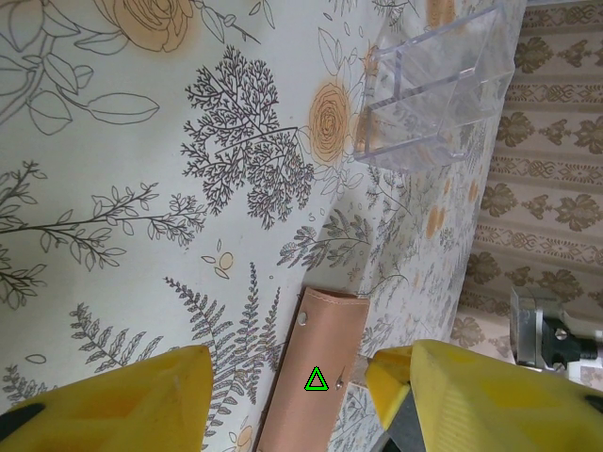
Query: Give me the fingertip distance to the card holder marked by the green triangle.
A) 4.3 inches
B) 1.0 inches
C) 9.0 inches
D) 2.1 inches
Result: A
